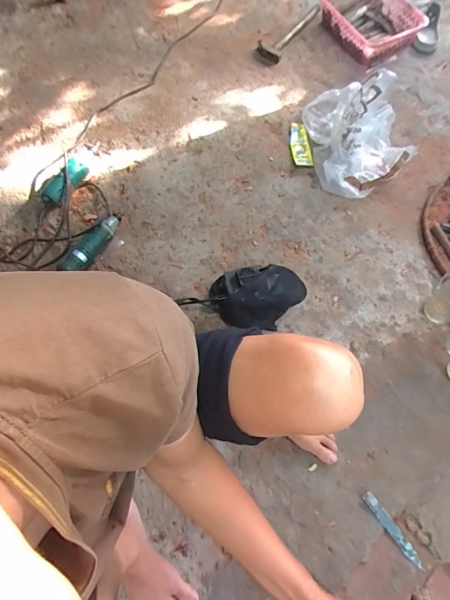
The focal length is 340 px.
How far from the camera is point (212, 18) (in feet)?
3.60

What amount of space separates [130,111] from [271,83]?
451mm

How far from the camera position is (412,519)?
618 millimetres

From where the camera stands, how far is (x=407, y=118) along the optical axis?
3.392 ft

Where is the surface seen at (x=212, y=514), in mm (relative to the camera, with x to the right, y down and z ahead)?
(-16, 253, 400)

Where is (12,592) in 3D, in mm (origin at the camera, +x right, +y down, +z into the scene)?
(-56, 77, 88)

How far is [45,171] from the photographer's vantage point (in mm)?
830

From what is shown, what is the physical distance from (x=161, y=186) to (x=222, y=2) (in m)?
0.73

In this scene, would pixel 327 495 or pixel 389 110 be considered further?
pixel 389 110

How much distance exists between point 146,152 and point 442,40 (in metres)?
1.03

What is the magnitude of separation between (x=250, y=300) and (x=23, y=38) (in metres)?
0.89

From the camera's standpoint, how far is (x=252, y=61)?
1068 millimetres

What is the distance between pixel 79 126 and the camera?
0.88 metres

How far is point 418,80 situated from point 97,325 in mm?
1306

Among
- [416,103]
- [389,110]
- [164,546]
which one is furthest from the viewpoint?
[416,103]

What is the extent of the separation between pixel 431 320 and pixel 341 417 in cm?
62.0

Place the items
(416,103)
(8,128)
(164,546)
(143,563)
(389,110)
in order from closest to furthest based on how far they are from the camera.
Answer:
(143,563), (164,546), (8,128), (389,110), (416,103)

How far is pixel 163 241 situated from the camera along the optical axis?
0.83 meters

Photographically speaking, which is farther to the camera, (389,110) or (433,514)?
(389,110)

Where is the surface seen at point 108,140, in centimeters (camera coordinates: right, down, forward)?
(-30.6, -41.5, 89.1)

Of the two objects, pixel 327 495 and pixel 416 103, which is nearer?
pixel 327 495

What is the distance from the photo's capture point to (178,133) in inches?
37.29

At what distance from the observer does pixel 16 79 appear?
86.4cm
